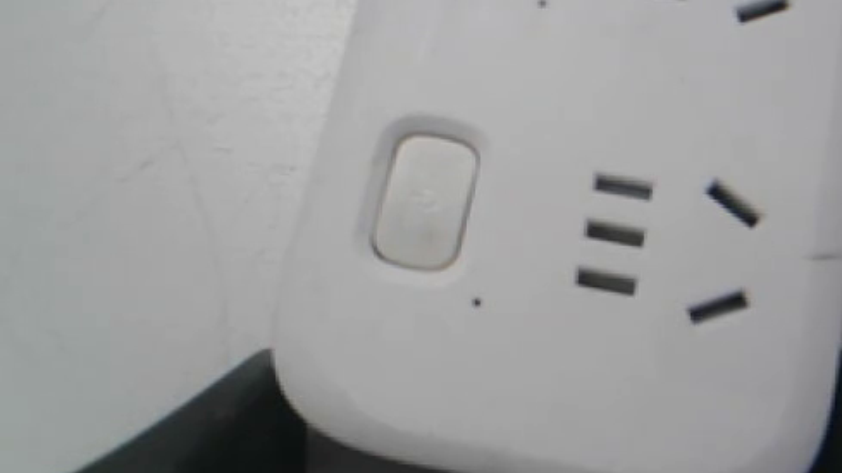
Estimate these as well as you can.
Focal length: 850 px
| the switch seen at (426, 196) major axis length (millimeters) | 16 |
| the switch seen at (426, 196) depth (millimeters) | 97 |
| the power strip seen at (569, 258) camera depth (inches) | 3.7 |
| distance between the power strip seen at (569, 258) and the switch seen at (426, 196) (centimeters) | 1.8 |
